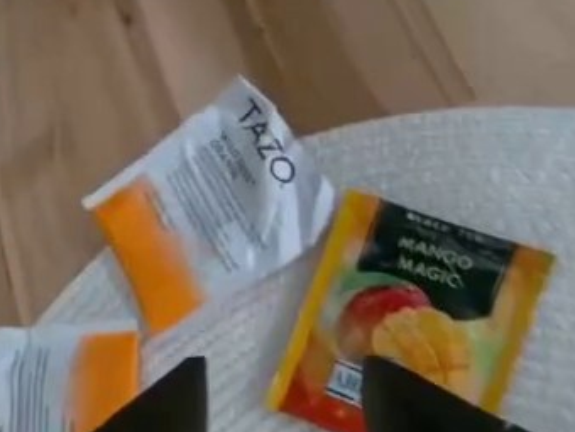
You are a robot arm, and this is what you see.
Would the tool's pointing direction hit within 0.74 inches of the orange-and-black mango sachet at <411, 317>? True or false?
Answer:
false
Along the gripper's pointing direction, how far is the fingertip plane from the orange-and-black mango sachet at <411, 317>?
Answer:
2.5 inches
